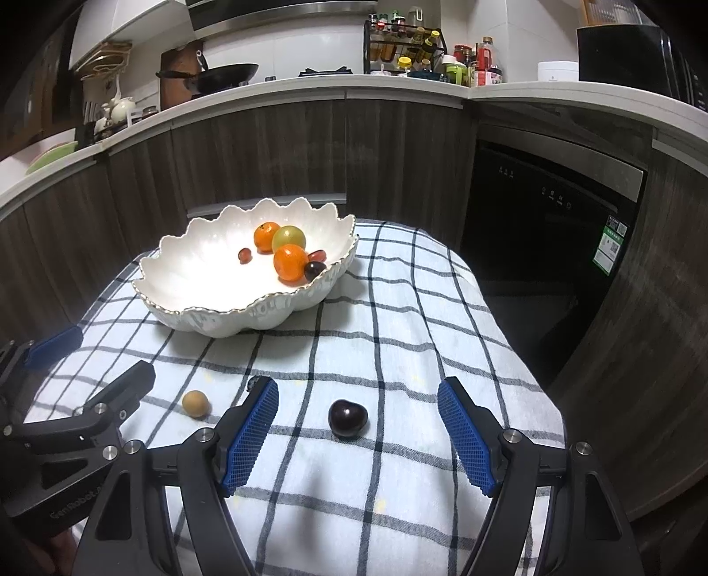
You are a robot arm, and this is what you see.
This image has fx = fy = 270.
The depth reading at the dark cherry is 17.4 centimeters.
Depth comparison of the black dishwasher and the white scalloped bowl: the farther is the black dishwasher.
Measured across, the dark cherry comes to 2.7 centimeters.
